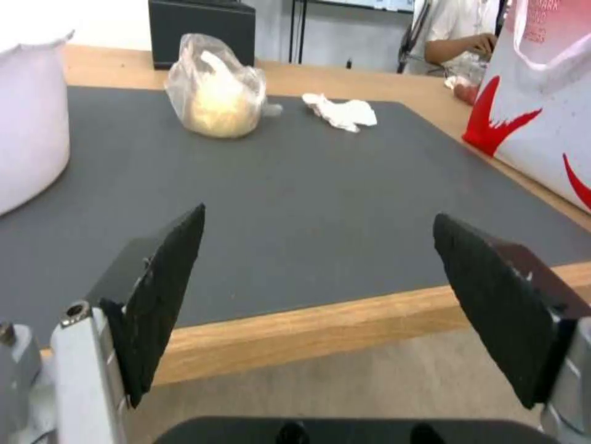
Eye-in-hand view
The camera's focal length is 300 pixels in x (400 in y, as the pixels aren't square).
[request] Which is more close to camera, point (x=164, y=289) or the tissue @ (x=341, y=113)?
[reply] I'd say point (x=164, y=289).
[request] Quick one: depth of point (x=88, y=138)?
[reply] It's roughly 33.7 cm from the lens.
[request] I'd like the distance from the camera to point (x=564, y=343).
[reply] Looks like 7.0 cm.
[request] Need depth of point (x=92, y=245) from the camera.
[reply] The camera is 22.0 cm from point (x=92, y=245).
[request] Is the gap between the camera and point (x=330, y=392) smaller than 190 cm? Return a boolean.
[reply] true
